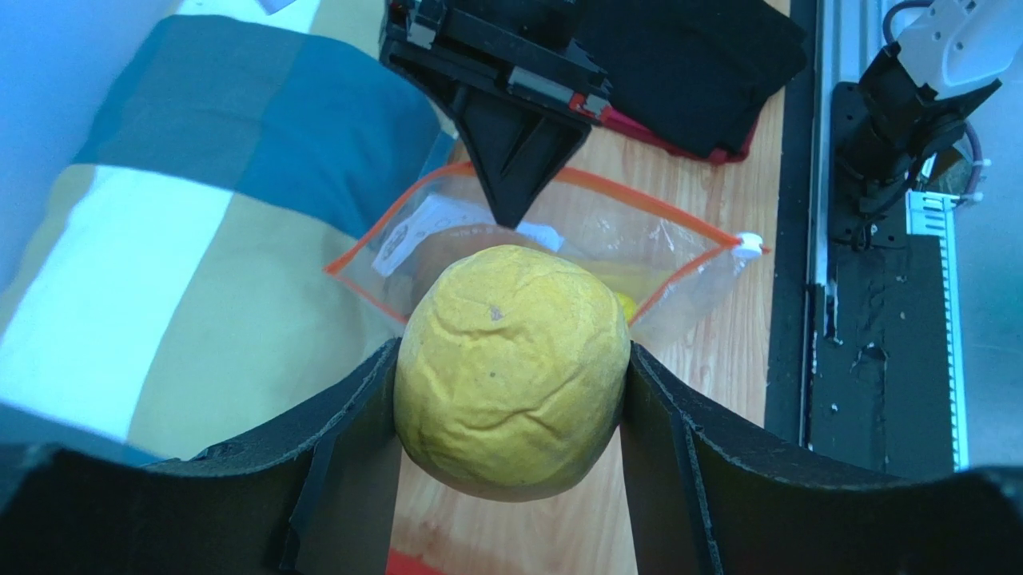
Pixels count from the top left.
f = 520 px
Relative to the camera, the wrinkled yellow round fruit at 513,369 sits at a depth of 0.115 meters.
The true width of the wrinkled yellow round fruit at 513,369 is 0.055 meters.
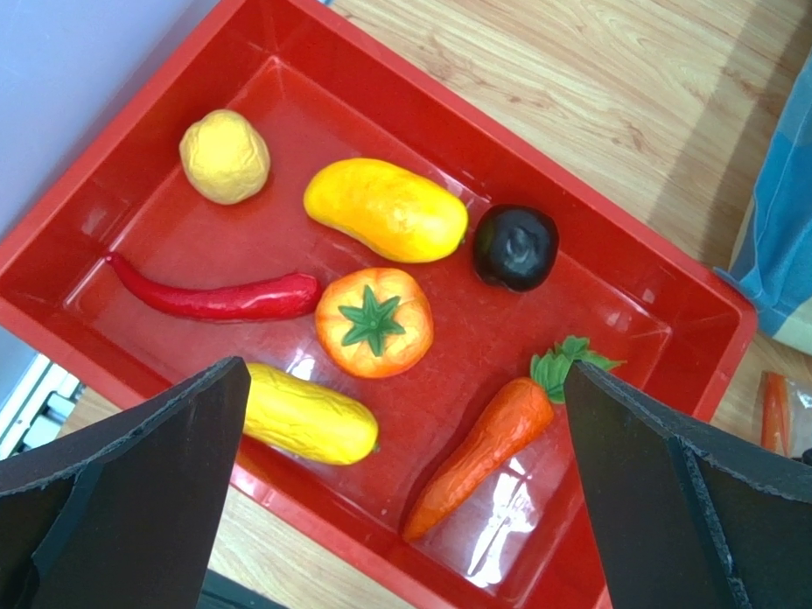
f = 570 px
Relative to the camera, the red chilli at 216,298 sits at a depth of 0.396 meters.
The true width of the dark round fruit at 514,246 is 0.060 meters.
